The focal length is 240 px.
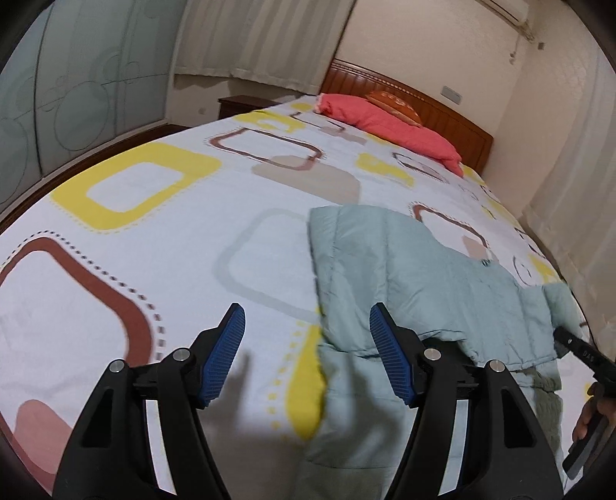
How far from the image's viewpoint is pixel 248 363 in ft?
0.512

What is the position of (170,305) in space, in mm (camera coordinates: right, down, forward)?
(-112, 46, 167)

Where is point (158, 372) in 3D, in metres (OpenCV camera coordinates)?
(-0.049, 0.040, 0.058)

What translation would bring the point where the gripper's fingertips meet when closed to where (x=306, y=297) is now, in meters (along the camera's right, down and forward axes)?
(-0.001, 0.010, 0.087)

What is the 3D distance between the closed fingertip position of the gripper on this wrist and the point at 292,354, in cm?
6.4

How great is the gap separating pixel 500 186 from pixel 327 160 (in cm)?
144.7

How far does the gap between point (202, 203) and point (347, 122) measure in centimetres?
107.4

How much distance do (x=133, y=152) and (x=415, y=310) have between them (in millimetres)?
500

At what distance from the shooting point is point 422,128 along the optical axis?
1.126 m

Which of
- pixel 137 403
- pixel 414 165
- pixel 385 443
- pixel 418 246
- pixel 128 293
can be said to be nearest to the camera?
pixel 137 403

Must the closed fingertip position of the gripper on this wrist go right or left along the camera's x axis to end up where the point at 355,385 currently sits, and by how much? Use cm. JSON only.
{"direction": "right", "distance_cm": 3.2}

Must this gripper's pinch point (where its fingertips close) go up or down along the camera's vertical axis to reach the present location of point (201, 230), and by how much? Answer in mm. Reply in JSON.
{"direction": "up", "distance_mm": 55}

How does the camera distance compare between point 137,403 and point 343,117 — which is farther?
point 343,117

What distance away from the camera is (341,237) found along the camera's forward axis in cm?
26.3

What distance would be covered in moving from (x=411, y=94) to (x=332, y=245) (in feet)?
5.517

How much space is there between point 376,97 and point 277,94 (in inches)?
31.58

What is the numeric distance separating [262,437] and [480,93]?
84.57 inches

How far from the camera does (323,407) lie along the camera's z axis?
146 millimetres

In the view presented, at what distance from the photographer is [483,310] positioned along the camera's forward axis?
259 millimetres

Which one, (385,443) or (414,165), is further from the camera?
(414,165)

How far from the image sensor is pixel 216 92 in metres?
1.563

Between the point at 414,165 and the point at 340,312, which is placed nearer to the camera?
the point at 340,312

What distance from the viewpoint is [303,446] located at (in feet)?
0.393

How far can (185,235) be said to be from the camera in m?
0.226

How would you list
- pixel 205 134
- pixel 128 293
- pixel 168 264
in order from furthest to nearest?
pixel 205 134 > pixel 168 264 > pixel 128 293

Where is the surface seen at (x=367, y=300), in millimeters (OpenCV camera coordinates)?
(52, 45, 204)

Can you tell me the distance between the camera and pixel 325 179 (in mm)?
436
